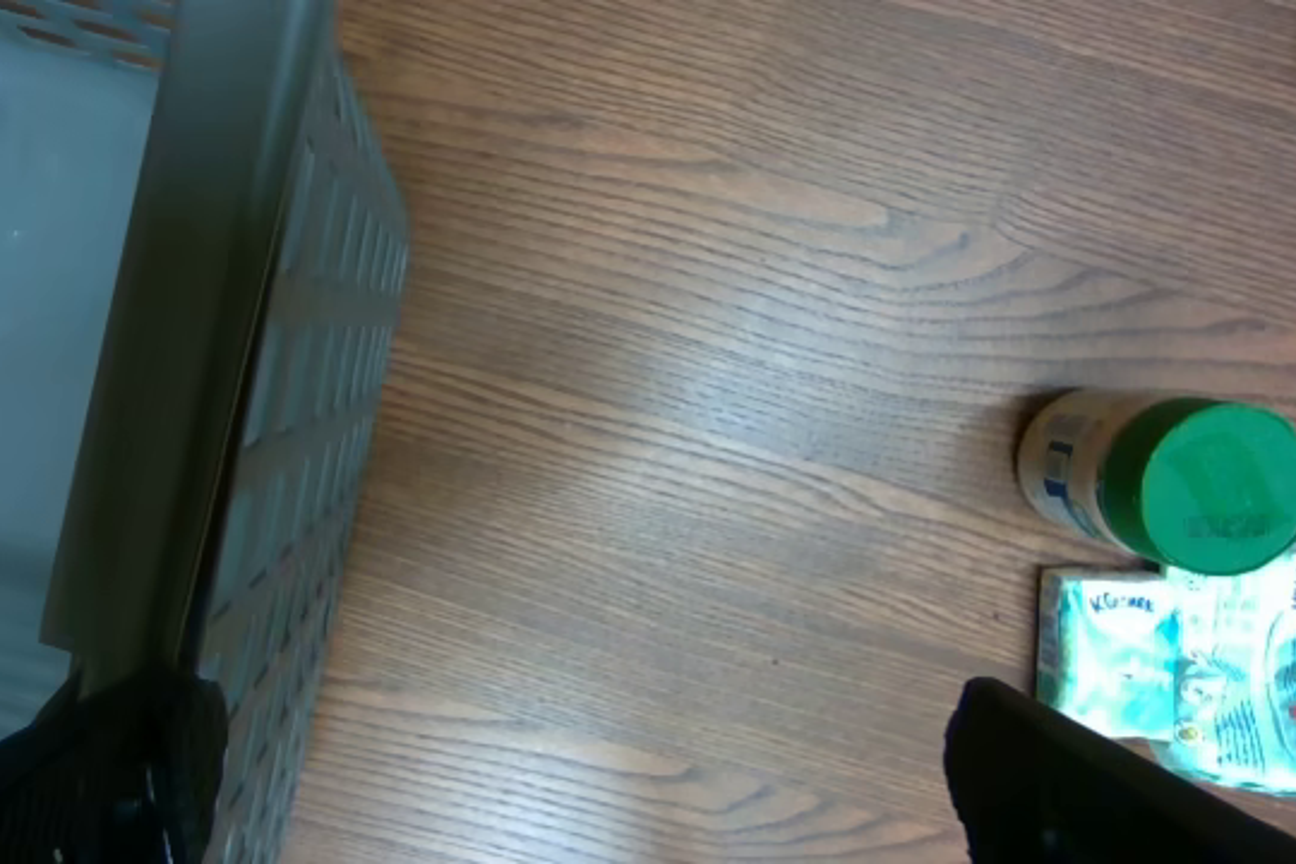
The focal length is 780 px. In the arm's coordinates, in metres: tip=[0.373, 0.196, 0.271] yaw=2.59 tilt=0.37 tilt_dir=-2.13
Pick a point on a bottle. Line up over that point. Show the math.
Bottle: pixel (1179, 476)
Where the gripper would land: (571, 453)
Offset right in the image ≈ 0.225 m
Offset up in the image ≈ 0.005 m, after correcting for the viewing angle (in raw pixels, the point is below the landing spot)
Image right, in the arm's axes = (cos(yaw), sin(yaw)) = (cos(2.59), sin(2.59)) = (-0.852, 0.524)
Image up, in the arm's axes = (-sin(yaw), cos(yaw)) = (-0.524, -0.852)
Move = offset right × image right + offset up × image up = 0.225 × (-0.852, 0.524) + 0.005 × (-0.524, -0.852) = (-0.194, 0.114) m
New position = tip + move = (0.373, 0.196) + (-0.194, 0.114) = (0.179, 0.310) m
Length of the move = √((-0.194)² + 0.114²) = 0.225 m
Already lined up (within 0.02 m)? 0.225 ≥ 0.02, so no
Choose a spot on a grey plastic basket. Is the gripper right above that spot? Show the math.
Grey plastic basket: pixel (80, 147)
Where the gripper would land: (571, 453)
Offset right in the image ≈ -0.223 m
Offset up in the image ≈ 0.137 m
Image right, in the arm's axes = (cos(yaw), sin(yaw)) = (cos(2.59), sin(2.59)) = (-0.852, 0.524)
Image up, in the arm's axes = (-sin(yaw), cos(yaw)) = (-0.524, -0.852)
Move = offset right × image right + offset up × image up = -0.223 × (-0.852, 0.524) + 0.137 × (-0.524, -0.852) = (0.118, -0.234) m
New position = tip + move = (0.373, 0.196) + (0.118, -0.234) = (0.491, -0.038) m
Length of the move = √(0.118² + (-0.234)²) = 0.262 m
Lined up (within 0.02 m)? 0.262 ≥ 0.02, so no
